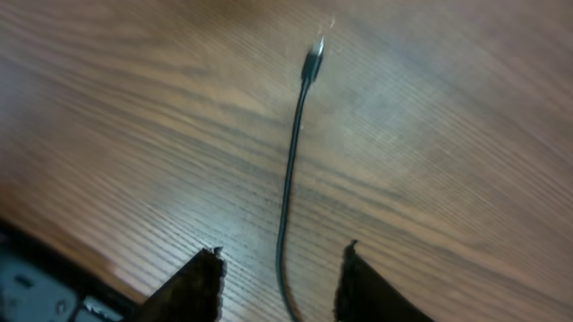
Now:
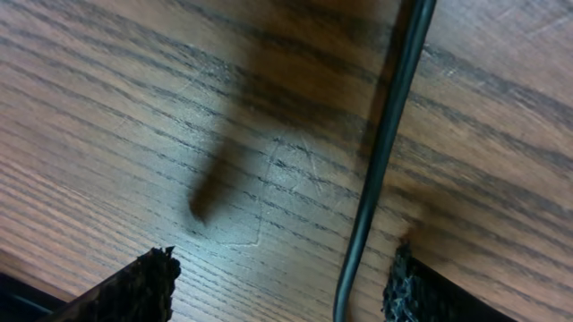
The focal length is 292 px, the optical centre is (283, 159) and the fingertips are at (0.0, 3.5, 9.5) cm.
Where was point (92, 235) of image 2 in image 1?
[163, 238]
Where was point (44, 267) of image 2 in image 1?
[121, 264]
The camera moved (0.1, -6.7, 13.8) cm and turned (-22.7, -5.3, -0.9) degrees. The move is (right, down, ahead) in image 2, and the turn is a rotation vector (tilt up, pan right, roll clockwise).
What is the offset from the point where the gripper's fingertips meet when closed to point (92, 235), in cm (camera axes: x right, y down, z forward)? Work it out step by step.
Match in image 1: (163, 238)
Lens distortion: small
Corrected for the turn = (163, 238) rotated by (22.7, 5.3, 0.9) degrees = (196, 118)
Shift in y = 118 - 235 = -117 px
Pixels from centre = 118 - 159 = -41 px
Depth = (focal length * move down - pixels from centre * move ahead) / shift = (292 * (-6.7) - (-41) * 13.8) / (-117) = (-1956.4 - (-565.8)) / (-117) = -1390.6 / (-117) = 11.9 cm
Right of the camera = (x - centre x) * depth / focal length = (92 - 283) * 11.9 / 292 = -7.8 cm
Down from the camera = (y - centre y) * depth / focal length = (235 - 159) * 11.9 / 292 = 3.1 cm
From the fingertips = (right, down, depth) - fingertips = (-7.8, 3.1, 11.9) - (0.0, 3.5, 9.5) = (-7.8, -0.4, 2.4) cm
Would closing now pinch that exact spot? no
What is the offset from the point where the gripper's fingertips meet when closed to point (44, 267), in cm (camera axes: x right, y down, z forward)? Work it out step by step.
Match in image 1: (121, 264)
Lens distortion: small
Corrected for the turn = (121, 264) rotated by (22.7, 5.3, 0.9) degrees = (162, 140)
Shift in y = 140 - 267 = -127 px
Pixels from centre = 140 - 159 = -19 px
Depth = (focal length * move down - pixels from centre * move ahead) / shift = (292 * (-6.7) - (-19) * 13.8) / (-127) = (-1956.4 - (-262.2)) / (-127) = -1694.2 / (-127) = 13.3 cm
Right of the camera = (x - centre x) * depth / focal length = (44 - 283) * 13.3 / 292 = -10.9 cm
Down from the camera = (y - centre y) * depth / focal length = (267 - 159) * 13.3 / 292 = 4.9 cm
From the fingertips = (right, down, depth) - fingertips = (-10.9, 4.9, 13.3) - (0.0, 3.5, 9.5) = (-10.9, 1.4, 3.8) cm
Would closing now pinch that exact spot? no
